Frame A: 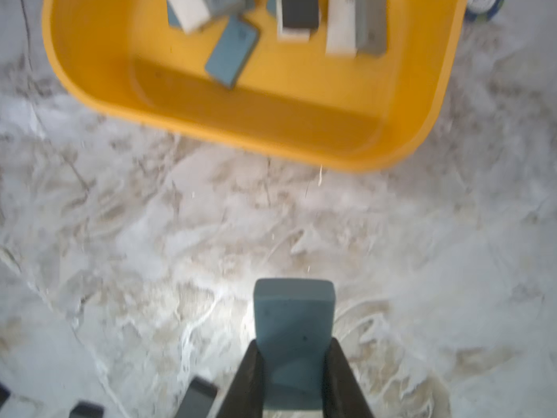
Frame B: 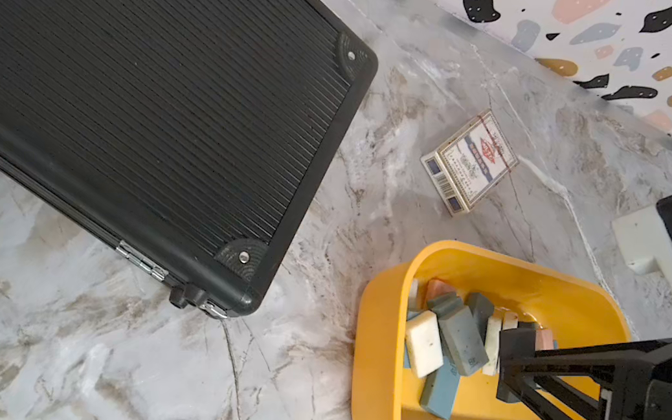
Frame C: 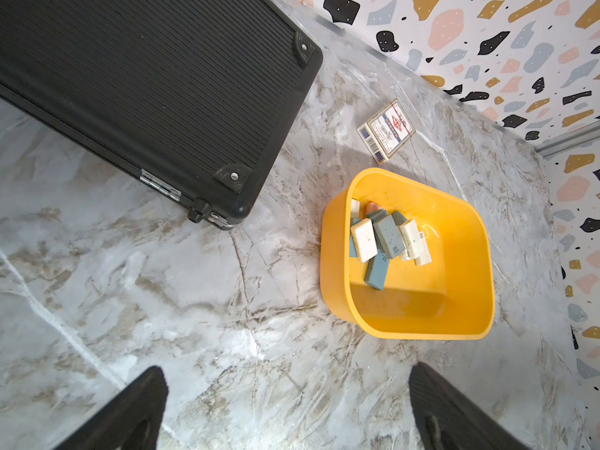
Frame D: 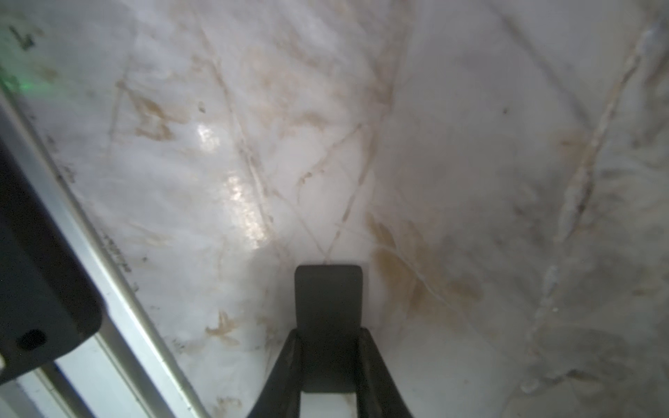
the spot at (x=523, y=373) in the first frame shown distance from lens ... 8.7 inches
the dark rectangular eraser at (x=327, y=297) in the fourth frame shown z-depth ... 3.3 inches
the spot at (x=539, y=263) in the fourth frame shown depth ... 3.8 inches
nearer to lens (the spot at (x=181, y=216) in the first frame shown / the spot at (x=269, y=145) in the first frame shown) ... the spot at (x=269, y=145) in the first frame shown
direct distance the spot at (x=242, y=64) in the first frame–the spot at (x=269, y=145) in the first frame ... 3.6 inches
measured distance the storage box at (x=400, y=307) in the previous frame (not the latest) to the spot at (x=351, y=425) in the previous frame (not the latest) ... 5.6 inches
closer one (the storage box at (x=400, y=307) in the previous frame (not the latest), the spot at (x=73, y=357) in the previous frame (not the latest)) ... the spot at (x=73, y=357) in the previous frame (not the latest)
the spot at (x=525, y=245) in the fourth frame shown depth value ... 3.7 inches
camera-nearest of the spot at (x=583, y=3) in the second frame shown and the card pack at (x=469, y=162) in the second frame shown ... the card pack at (x=469, y=162) in the second frame shown
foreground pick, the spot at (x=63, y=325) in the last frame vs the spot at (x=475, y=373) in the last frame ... the spot at (x=63, y=325) in the last frame
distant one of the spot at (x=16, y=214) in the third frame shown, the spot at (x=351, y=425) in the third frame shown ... the spot at (x=351, y=425) in the third frame shown
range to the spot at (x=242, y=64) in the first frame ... 8.3 inches
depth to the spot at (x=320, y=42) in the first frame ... 8.2 inches
